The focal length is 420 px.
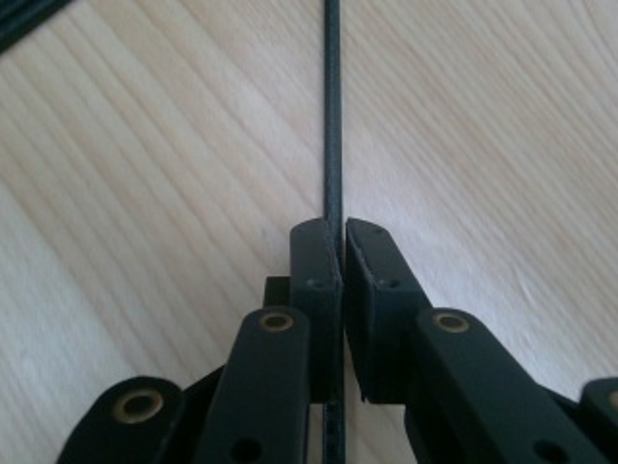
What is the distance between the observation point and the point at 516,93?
0.407 feet

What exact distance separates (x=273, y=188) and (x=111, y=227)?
4.6 cm

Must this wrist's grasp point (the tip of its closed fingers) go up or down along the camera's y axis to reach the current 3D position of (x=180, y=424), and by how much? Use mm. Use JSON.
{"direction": "down", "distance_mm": 18}

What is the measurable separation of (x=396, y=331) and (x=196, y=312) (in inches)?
2.27

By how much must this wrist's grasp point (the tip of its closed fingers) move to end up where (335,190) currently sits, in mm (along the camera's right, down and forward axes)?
(1, -18, 4)

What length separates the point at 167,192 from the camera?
4.63 inches

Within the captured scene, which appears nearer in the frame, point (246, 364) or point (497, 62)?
point (246, 364)

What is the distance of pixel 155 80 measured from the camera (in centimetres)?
12.6

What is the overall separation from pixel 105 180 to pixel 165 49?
4.5 cm

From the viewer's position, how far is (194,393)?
6.2 centimetres

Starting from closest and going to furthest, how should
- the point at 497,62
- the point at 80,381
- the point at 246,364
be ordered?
1. the point at 246,364
2. the point at 80,381
3. the point at 497,62

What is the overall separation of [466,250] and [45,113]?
0.422 feet

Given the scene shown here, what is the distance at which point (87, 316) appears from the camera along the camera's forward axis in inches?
4.34

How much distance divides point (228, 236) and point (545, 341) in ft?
0.285

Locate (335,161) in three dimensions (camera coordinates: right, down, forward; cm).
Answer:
(0.7, -2.0, 11.9)

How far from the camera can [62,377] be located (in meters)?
0.107

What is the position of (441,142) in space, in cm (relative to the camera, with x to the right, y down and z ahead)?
(3.8, -2.6, 12.1)

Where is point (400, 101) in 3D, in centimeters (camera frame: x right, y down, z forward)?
(2.7, -3.8, 12.4)

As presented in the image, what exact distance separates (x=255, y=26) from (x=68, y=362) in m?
0.111

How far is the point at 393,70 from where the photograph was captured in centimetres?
12.6

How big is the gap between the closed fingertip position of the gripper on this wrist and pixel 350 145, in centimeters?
3.3

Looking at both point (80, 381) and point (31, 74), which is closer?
point (80, 381)

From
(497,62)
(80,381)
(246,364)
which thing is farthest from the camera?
(497,62)

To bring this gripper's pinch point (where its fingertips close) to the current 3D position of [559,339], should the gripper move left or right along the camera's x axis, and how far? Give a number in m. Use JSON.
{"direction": "right", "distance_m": 0.058}

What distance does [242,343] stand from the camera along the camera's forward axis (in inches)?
2.51

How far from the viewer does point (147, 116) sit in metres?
0.123
